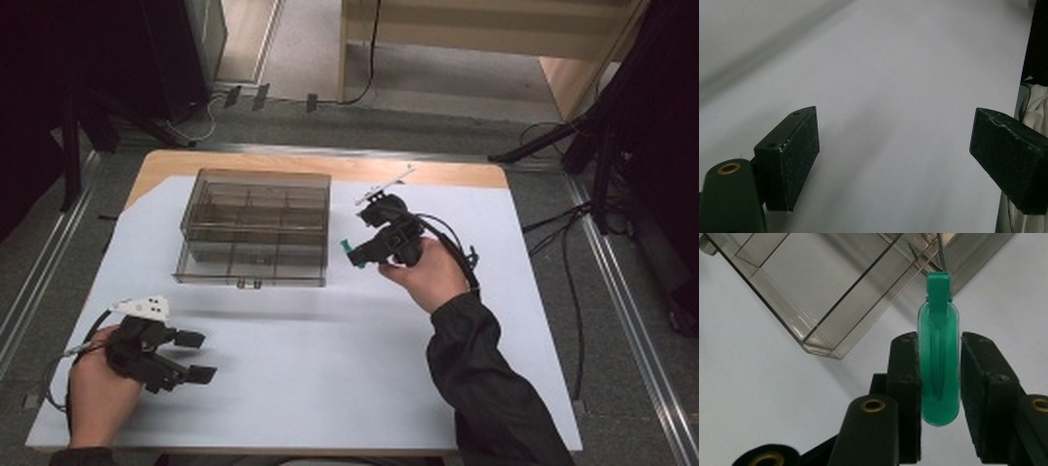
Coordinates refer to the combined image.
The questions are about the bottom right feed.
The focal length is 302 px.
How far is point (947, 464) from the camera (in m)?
0.197
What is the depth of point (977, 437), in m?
0.080
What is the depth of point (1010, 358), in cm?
20.2
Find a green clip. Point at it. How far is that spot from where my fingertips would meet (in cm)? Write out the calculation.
Where the fingertips would meet: at (939, 359), depth ≈ 11.2 cm
Green clip: at (939, 364), depth ≈ 9.4 cm
Ahead = object depth - fingertip depth = 9.4 - 11.2 = -1.8 cm
Right of the fingertips ≈ -0.2 cm
Down from the fingertips ≈ 0.0 cm
Straight-line distance = √(ahead² + right² + down²) = √((-1.8)² + (-0.2)² + 0.0²) = 1.8 cm
